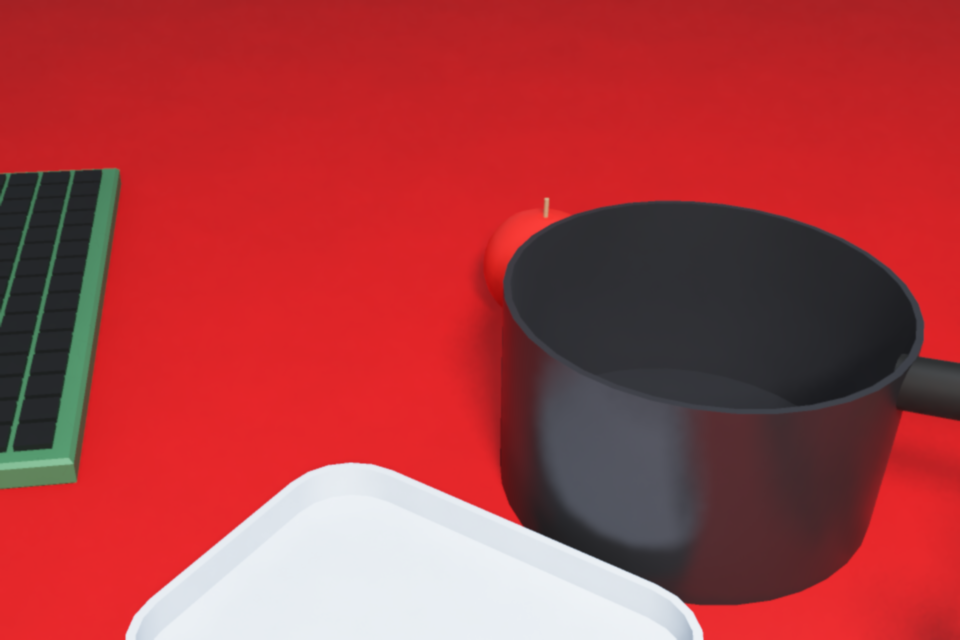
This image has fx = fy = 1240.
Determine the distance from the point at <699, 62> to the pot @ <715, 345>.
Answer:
Somewhere around 47.0 cm.
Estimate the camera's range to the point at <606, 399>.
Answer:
That's 45.2 cm.
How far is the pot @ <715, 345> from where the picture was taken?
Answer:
61.3 cm, roughly.
